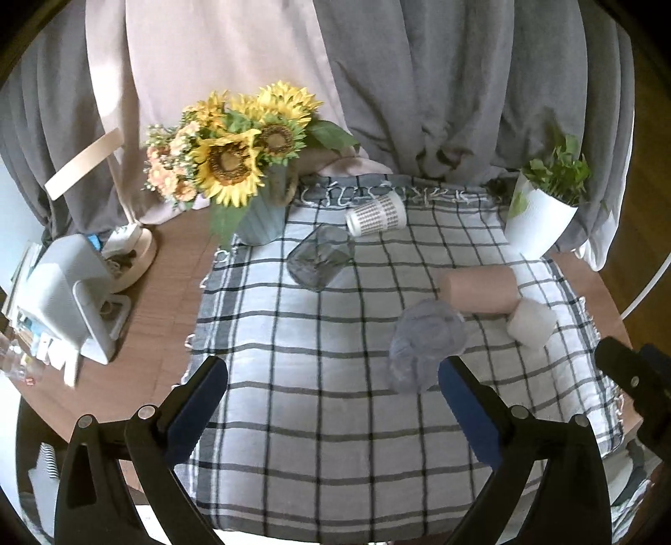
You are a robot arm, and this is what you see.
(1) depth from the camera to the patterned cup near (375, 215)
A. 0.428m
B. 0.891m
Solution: A
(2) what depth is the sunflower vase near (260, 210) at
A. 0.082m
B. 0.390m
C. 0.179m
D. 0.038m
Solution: B
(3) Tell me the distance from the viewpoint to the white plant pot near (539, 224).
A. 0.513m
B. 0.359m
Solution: B
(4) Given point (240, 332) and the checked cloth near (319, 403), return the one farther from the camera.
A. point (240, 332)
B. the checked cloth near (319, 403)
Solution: A
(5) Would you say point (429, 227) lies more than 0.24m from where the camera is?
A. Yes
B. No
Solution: A
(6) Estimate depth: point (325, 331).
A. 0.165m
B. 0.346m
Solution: B
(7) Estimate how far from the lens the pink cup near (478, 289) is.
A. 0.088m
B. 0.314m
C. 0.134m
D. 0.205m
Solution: B
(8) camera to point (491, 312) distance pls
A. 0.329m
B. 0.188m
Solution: A
